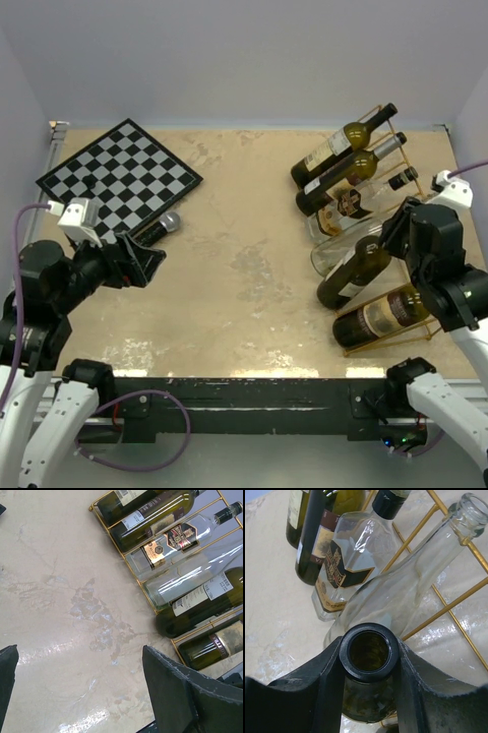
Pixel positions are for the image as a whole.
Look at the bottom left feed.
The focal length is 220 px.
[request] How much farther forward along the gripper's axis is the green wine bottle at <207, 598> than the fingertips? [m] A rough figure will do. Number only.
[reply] 0.26
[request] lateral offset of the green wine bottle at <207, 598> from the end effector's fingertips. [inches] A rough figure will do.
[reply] right: 11
